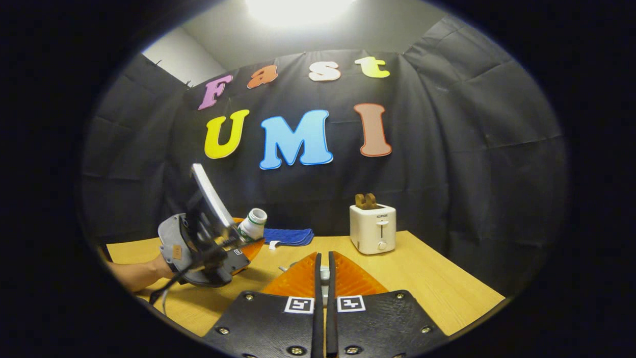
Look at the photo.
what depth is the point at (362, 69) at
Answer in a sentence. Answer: Along the camera's viewing axis, the point at (362, 69) is 30.0 inches out.
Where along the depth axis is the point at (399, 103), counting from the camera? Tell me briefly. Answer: The depth at the point at (399, 103) is 27.8 inches.
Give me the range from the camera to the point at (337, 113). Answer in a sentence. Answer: The point at (337, 113) has a depth from the camera of 29.5 inches.
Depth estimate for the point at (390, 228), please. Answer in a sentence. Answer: Looking through the camera, the point at (390, 228) is about 17.6 inches away.
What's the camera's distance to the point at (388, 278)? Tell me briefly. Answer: The depth of the point at (388, 278) is 11.6 inches.
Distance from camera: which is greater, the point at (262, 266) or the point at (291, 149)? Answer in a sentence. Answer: Comparing the point at (291, 149) and the point at (262, 266), the more distant object is the point at (291, 149).
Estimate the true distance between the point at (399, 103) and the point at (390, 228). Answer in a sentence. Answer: The straight-line distance between the point at (399, 103) and the point at (390, 228) is 28.3 inches.
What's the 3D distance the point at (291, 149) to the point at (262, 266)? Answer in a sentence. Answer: The distance of the point at (291, 149) from the point at (262, 266) is about 22.7 inches.
